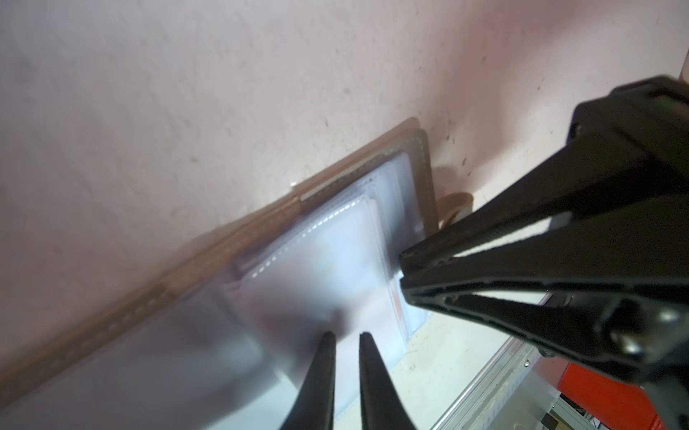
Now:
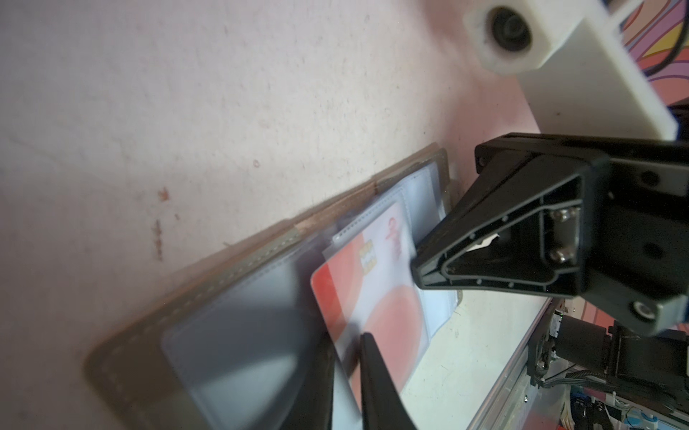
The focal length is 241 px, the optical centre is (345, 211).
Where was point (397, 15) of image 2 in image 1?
[129, 34]
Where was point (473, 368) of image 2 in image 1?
[446, 373]
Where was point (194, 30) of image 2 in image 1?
out of view
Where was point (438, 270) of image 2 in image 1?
moved
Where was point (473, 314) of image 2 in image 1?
[443, 334]
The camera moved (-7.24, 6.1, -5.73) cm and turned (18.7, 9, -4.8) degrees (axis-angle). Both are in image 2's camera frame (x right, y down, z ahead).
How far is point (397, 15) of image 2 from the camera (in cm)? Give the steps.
Match in image 1: (129, 34)
Lens distortion: small, but non-square pixels can throw off triangulation
Depth by eye ≈ 10.8 cm
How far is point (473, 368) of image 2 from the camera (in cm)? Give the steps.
Match in image 1: (446, 373)
Lens distortion: small, but non-square pixels can throw off triangulation
Depth by eye ≈ 21.7 cm
